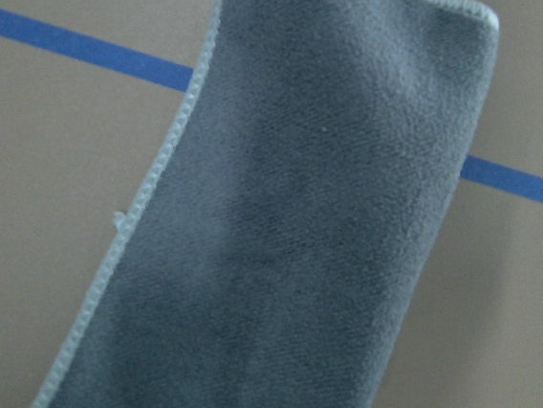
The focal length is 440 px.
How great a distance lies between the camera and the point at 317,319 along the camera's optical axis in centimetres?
16.0

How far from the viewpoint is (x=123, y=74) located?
16.6 cm

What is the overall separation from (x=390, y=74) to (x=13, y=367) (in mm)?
171

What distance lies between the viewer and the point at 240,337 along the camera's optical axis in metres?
0.162

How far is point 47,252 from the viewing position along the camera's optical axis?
0.160 metres

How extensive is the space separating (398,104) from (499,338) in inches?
4.04

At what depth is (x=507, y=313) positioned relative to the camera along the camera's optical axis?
0.594 feet

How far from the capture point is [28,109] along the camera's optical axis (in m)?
0.161

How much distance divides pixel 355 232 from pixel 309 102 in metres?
0.050

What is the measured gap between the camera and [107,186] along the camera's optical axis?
0.164 metres

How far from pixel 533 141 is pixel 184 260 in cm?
15.0

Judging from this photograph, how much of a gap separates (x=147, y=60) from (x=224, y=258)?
81mm

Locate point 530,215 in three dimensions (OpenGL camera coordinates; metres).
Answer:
(0.106, -0.004, -0.184)

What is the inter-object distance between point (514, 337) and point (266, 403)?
0.103 meters

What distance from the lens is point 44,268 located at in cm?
15.9

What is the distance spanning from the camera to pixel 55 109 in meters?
0.162

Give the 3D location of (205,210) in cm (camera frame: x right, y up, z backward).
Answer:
(-2.5, -0.2, -16.5)

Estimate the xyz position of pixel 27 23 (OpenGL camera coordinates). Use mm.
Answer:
(-92, 68, -162)
